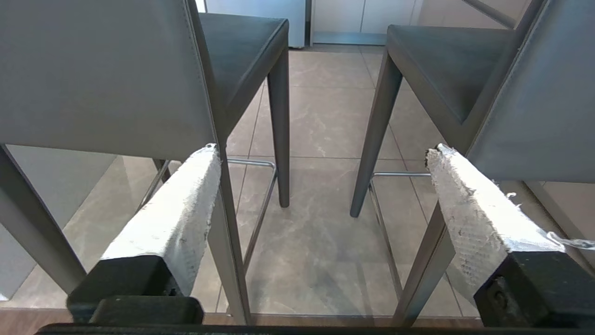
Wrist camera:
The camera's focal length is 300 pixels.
- nearest to cam (point (389, 96)|point (500, 154)): Point (500, 154).
- closer to viewer point (268, 259) vs point (365, 204): Point (268, 259).
- point (113, 256) ↔ point (506, 295) distance: 10 cm.
